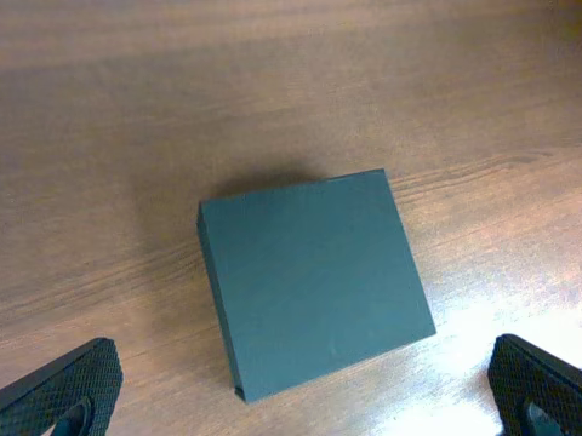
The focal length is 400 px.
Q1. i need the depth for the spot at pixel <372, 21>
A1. ~59.8 centimetres.

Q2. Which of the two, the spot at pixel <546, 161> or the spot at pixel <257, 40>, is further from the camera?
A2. The spot at pixel <546, 161>.

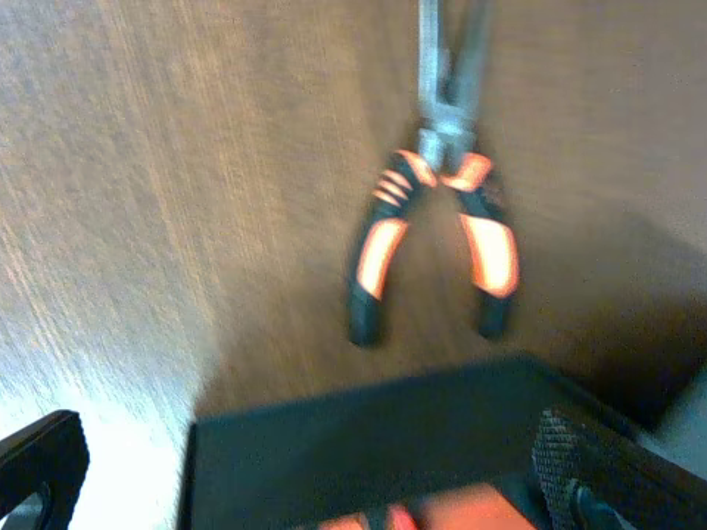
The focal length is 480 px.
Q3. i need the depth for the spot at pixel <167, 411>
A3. ~22.6 centimetres.

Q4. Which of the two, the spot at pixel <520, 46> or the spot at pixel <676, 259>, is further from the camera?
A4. The spot at pixel <676, 259>.

